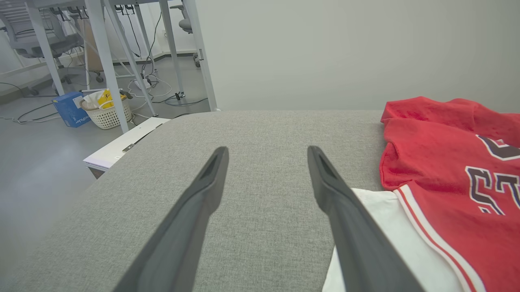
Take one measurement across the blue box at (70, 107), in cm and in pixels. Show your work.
Actual size ≈ 21.4 cm
Edges: (65, 94), (78, 125)
Size in the image = √((78 − 65)² + (125 − 94)²) = 34 px
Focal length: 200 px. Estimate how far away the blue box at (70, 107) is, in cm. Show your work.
Depth = focal length × actual size / size in the image = 200 × 21.4 / 34 = 125.9 cm
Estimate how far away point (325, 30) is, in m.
0.540
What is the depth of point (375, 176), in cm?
24.6
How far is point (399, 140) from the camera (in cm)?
23.8
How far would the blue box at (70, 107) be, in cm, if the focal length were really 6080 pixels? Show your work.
Depth = focal length × actual size / size in the image = 6080 × 21.4 / 34 = 3826.8 cm
